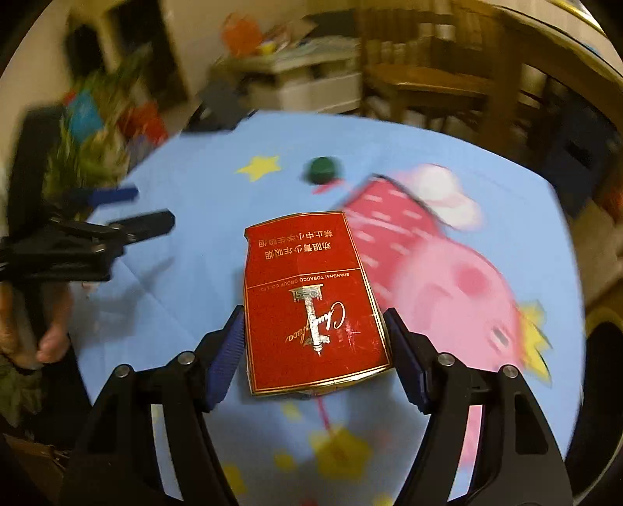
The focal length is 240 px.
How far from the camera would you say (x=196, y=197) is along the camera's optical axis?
229mm

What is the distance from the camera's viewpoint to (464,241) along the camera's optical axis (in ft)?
0.523

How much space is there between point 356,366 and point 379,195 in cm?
14.0

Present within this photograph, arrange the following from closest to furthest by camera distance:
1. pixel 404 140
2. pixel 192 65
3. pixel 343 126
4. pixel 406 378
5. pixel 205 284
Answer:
pixel 406 378
pixel 205 284
pixel 404 140
pixel 343 126
pixel 192 65

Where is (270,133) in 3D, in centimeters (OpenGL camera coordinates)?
(-6.0, 16.0, -29.5)

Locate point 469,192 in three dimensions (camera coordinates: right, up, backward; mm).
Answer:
(148, 56, -189)

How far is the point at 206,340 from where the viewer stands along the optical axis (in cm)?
8.3

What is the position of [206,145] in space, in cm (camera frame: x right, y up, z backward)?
(-16.2, 15.8, -30.8)

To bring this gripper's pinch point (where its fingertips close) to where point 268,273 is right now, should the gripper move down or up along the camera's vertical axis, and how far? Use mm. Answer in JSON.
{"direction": "up", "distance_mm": 25}

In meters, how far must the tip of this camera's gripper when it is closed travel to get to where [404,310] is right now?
0.053

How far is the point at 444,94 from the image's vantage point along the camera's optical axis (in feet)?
1.733

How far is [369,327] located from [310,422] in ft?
0.195

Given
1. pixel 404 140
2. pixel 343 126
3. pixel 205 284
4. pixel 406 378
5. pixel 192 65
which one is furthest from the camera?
pixel 192 65

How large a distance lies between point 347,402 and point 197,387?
0.252 ft

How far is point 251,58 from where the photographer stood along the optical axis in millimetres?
1117

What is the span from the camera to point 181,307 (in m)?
0.151

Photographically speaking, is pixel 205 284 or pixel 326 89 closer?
pixel 205 284

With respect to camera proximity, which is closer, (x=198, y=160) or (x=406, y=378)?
(x=406, y=378)

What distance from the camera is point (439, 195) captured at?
0.186 meters

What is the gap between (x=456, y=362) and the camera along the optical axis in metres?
0.067

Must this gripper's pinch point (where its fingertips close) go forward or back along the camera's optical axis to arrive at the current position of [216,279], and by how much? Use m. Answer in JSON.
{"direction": "forward", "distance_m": 0.034}

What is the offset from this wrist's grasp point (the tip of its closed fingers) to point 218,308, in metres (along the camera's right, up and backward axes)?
(-0.066, -0.002, -0.020)

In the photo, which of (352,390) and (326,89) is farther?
(326,89)

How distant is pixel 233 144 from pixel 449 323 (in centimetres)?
31.9

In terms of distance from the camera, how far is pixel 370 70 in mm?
656

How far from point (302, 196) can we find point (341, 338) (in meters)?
0.139

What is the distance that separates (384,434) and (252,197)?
0.210 metres
